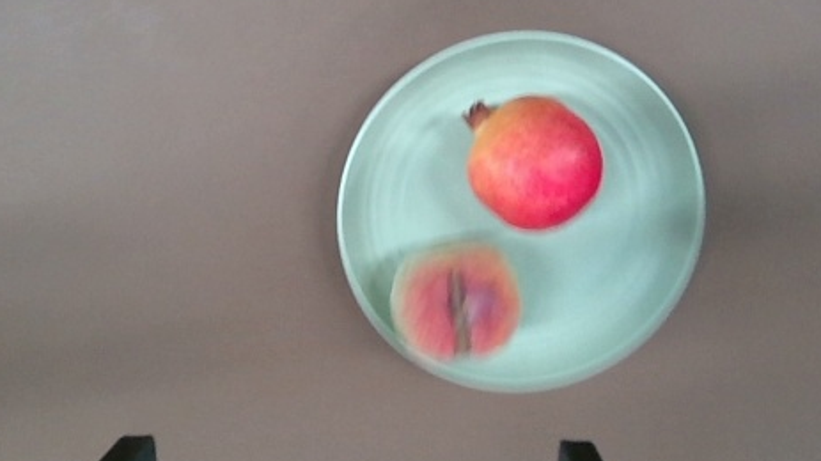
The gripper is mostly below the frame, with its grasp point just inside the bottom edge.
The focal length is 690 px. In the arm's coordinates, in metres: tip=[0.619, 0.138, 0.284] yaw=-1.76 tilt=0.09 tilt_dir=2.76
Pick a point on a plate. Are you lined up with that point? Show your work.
Plate: at (646, 256)
Going straight down, the gripper lands at: (394, 210)
Offset right in the image ≈ 0.161 m
Offset up in the image ≈ -0.031 m
Image right, in the arm's axes = (cos(yaw), sin(yaw)) = (cos(-1.76), sin(-1.76)) = (-0.188, -0.982)
Image up, in the arm's axes = (-sin(yaw), cos(yaw)) = (0.982, -0.188)
Move = offset right · image right + offset up · image up = 0.161 · (-0.188, -0.982) + (-0.031) · (0.982, -0.188) = (-0.061, -0.152) m
Goal = tip + move = (0.619, 0.138) + (-0.061, -0.152) = (0.558, -0.014) m
Length of the move = √((-0.061)² + (-0.152)²) = 0.164 m
Lined up (within 0.02 m)? 0.164 ≥ 0.02, so no
